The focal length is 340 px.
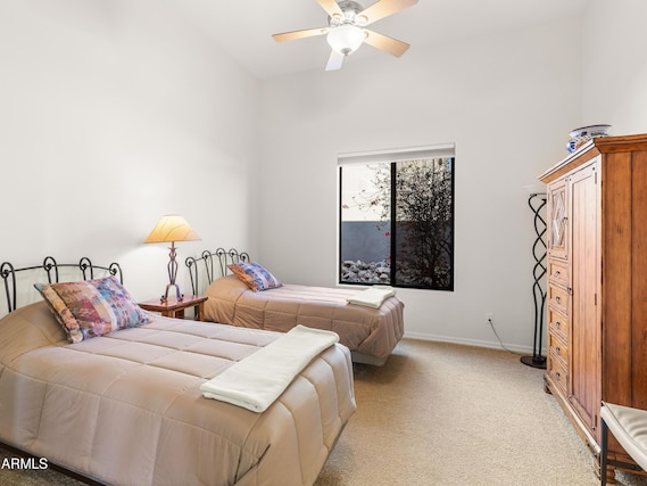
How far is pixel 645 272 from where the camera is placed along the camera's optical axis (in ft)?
5.41

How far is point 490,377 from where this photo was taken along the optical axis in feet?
9.79

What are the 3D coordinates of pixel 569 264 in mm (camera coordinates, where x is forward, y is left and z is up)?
(2234, -1640, -144)

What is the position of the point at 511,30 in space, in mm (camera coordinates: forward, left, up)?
(3604, -2015, 2280)

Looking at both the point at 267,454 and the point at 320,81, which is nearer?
the point at 267,454

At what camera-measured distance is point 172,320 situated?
2542 millimetres

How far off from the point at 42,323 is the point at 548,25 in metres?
5.03

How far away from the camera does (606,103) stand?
2839 mm

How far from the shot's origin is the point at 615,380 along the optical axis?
168 centimetres

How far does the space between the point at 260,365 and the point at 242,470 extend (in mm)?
448

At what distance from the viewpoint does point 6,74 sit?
87.2 inches

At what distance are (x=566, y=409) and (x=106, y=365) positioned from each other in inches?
108

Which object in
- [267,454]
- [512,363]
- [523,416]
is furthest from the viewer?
[512,363]

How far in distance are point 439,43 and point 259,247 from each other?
343cm

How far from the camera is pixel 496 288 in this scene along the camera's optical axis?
3.72 m

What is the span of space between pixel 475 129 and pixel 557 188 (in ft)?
5.14

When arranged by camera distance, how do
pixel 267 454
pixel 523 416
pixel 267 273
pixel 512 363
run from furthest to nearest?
pixel 267 273 → pixel 512 363 → pixel 523 416 → pixel 267 454

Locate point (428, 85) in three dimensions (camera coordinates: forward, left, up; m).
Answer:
(3.97, -1.23, 1.84)

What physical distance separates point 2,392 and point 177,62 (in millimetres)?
3166

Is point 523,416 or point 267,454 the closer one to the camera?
point 267,454

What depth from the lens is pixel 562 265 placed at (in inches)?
94.0

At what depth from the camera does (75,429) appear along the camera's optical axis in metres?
1.48

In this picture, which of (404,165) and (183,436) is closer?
(183,436)
